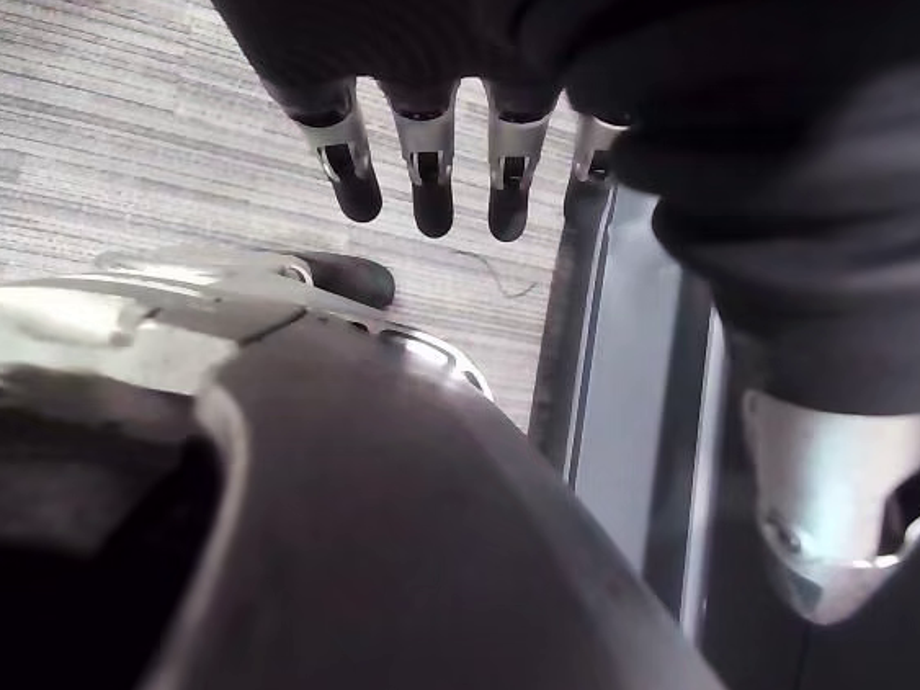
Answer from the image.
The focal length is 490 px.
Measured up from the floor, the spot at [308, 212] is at 0.000 m.
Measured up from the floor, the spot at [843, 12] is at 0.562 m.
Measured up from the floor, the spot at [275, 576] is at 0.564 m.
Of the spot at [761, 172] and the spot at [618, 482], the spot at [618, 482] is lower.
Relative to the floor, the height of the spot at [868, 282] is 0.551 m.
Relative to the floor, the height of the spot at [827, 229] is 0.549 m.
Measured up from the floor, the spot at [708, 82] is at 0.548 m.
